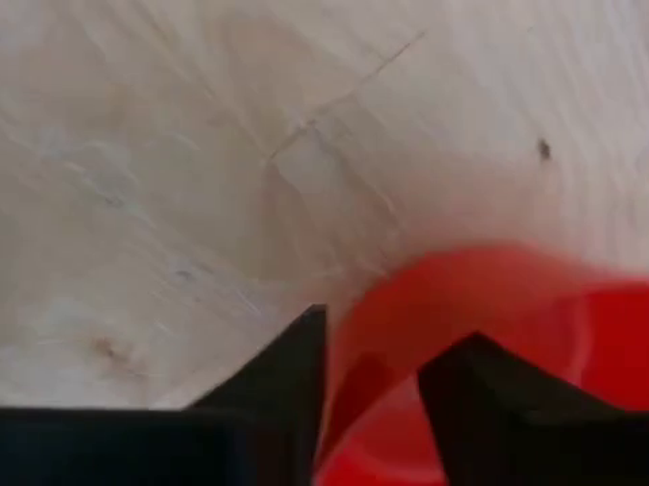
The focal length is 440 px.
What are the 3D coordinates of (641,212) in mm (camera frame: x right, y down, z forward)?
(106, -10, 145)

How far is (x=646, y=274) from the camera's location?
0.16 metres

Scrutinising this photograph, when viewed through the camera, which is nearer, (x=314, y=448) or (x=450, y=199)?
(x=314, y=448)

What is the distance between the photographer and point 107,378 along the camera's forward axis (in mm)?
127

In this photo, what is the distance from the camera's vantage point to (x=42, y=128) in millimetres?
97

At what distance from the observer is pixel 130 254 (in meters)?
0.11

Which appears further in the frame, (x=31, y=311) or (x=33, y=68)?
(x=31, y=311)

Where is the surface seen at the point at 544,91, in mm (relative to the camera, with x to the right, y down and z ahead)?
(60, -42, 120)

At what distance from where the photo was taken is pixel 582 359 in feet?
0.46

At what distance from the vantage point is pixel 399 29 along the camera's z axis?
10.5 cm

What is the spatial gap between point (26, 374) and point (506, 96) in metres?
0.15

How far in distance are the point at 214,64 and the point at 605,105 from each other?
0.358ft

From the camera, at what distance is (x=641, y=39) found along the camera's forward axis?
119 mm

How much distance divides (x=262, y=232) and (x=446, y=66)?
64mm

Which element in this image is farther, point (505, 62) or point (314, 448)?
point (505, 62)

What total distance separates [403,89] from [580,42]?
0.05 meters

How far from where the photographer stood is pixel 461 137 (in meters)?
0.12
